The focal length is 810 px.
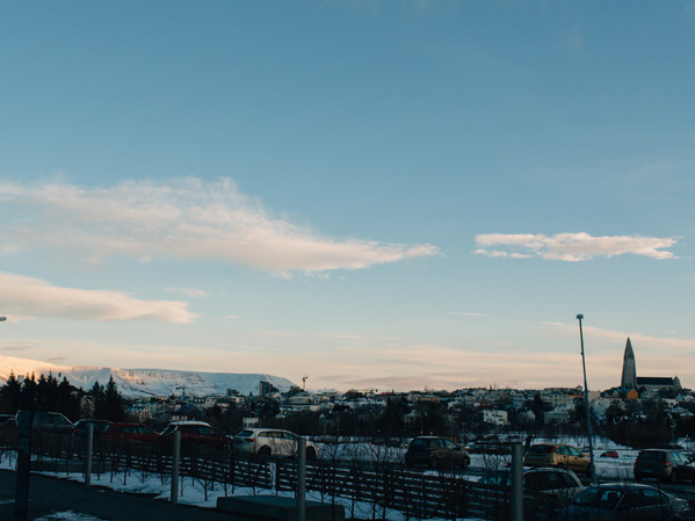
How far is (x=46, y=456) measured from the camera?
3281 centimetres

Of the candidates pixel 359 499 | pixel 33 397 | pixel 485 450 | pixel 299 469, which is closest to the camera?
pixel 33 397

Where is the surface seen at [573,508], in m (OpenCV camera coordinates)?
(4.48, 4.93, 16.13)

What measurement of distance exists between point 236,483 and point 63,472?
737 centimetres

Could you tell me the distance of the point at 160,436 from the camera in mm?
36703

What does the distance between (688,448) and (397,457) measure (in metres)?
65.8

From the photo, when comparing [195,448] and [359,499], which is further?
[195,448]

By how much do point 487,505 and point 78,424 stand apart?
1477 inches

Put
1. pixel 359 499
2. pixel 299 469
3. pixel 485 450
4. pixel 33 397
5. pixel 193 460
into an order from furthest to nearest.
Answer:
pixel 485 450 > pixel 193 460 > pixel 359 499 > pixel 299 469 > pixel 33 397

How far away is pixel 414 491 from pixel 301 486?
128 inches

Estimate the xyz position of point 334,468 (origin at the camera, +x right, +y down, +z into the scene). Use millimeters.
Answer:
(-289, 4656, 18112)

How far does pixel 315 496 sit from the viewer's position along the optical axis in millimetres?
20298

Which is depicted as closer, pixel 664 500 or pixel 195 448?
pixel 664 500

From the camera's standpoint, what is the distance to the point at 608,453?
6040 centimetres

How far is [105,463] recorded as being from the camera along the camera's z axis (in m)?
27.5

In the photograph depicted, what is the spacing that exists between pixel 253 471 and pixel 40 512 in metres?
7.96

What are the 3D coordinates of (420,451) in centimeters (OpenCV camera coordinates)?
(304, 801, 3383)

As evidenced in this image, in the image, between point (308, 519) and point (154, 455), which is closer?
point (308, 519)

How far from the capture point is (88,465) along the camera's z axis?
20.8 m

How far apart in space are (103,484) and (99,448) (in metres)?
5.32

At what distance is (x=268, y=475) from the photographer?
21.9m

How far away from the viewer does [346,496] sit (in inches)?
733

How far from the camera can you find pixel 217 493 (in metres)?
20.7
